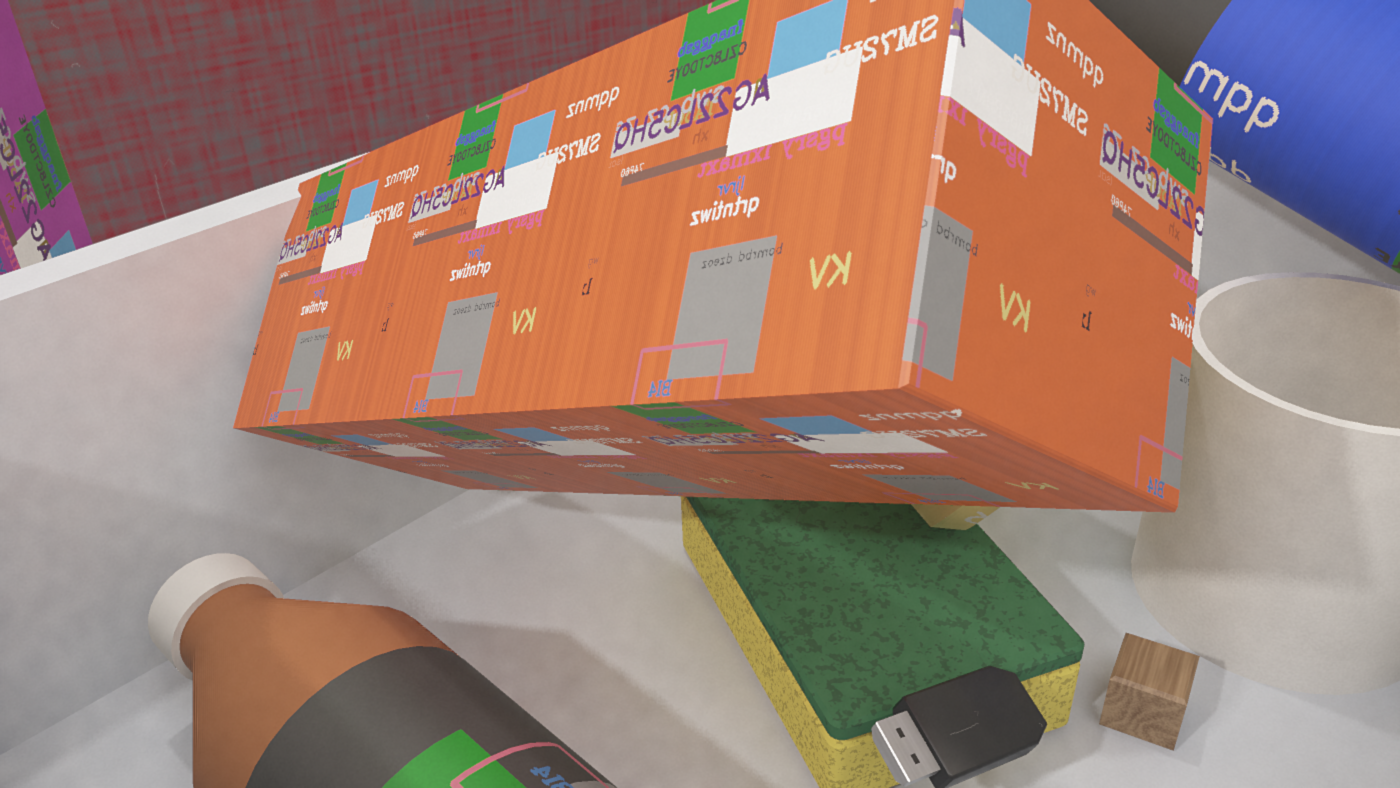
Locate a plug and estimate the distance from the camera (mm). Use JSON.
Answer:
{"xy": [959, 728], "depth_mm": 254}

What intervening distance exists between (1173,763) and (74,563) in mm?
281

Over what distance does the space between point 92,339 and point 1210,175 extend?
340mm

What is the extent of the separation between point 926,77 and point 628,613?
22.2 cm

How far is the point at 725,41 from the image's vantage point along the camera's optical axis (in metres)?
0.181

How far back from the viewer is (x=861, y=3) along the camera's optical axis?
0.159m

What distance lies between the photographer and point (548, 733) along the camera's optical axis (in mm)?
239

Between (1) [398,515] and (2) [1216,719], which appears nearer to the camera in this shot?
(2) [1216,719]

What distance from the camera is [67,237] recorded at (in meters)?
0.356

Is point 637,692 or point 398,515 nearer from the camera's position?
point 637,692

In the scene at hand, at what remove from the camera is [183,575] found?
0.288 m

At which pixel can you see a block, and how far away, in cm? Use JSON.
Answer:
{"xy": [1149, 690], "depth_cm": 28.4}

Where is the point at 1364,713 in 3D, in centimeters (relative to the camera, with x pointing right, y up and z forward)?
(17.1, -8.2, 29.9)

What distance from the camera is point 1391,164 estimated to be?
0.911ft

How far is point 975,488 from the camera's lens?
0.190 metres

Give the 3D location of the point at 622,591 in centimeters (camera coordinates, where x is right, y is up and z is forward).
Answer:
(-2.3, -5.9, 34.5)

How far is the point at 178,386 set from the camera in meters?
0.298

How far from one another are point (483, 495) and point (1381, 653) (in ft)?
0.864

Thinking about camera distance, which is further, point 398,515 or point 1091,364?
point 398,515
